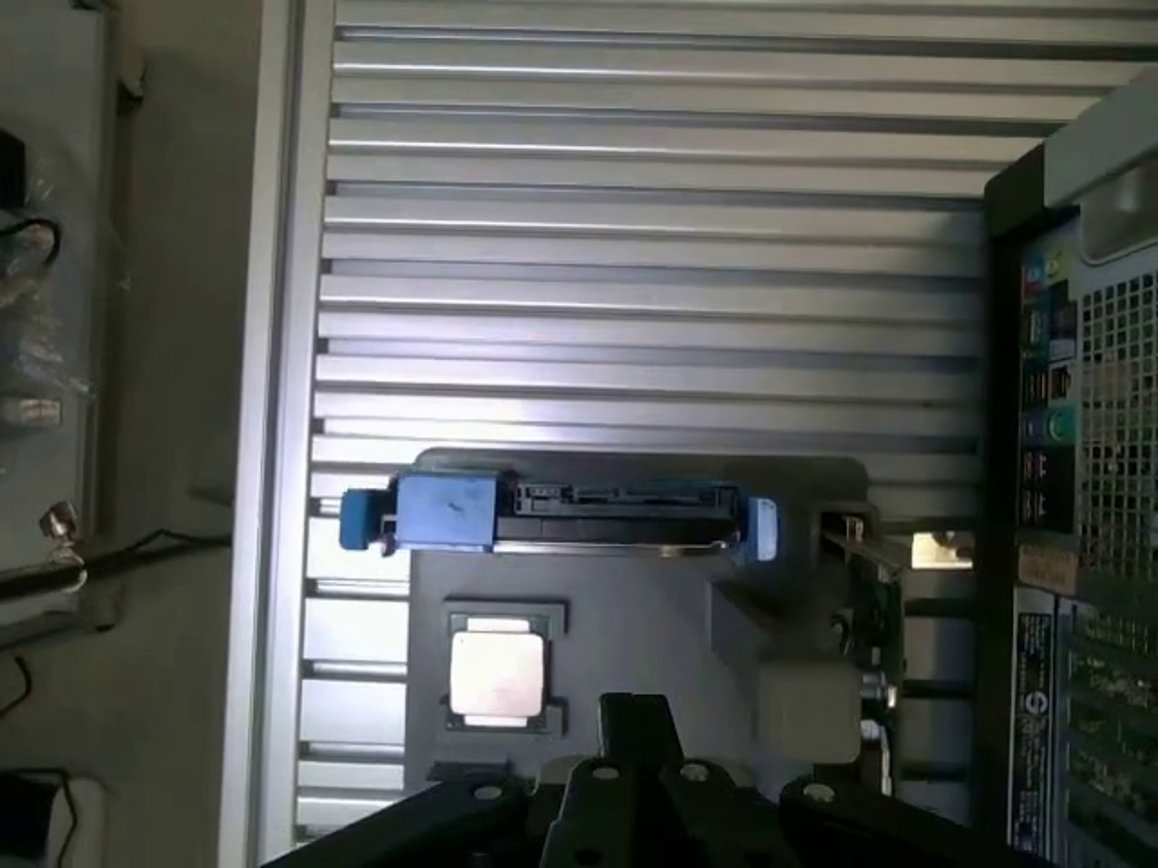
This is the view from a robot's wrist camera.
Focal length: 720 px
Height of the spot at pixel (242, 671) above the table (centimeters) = 0.0
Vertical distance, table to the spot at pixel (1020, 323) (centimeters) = 2.4
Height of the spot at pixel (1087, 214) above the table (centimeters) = 6.2
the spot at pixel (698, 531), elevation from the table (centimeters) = 15.8
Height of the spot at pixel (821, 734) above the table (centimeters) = 14.7
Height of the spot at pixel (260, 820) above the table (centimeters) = 0.0
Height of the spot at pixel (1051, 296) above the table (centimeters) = 4.2
